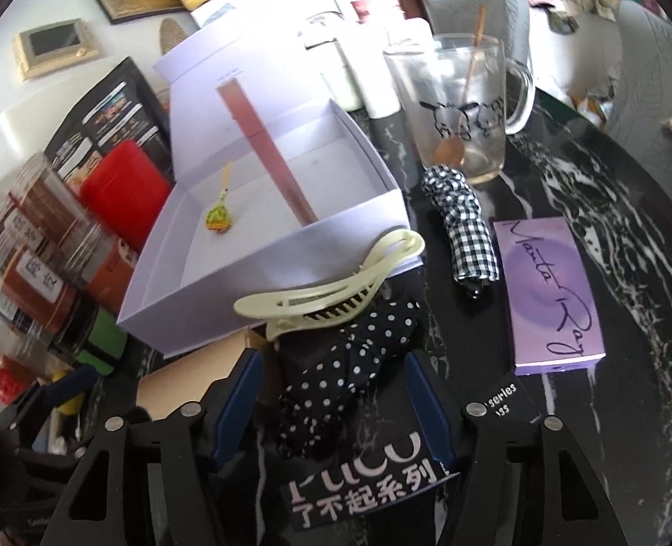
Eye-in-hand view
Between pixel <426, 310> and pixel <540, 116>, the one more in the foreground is pixel <426, 310>.
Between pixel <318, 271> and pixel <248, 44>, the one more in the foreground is pixel <318, 271>.
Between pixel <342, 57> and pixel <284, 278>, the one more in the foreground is pixel <284, 278>.
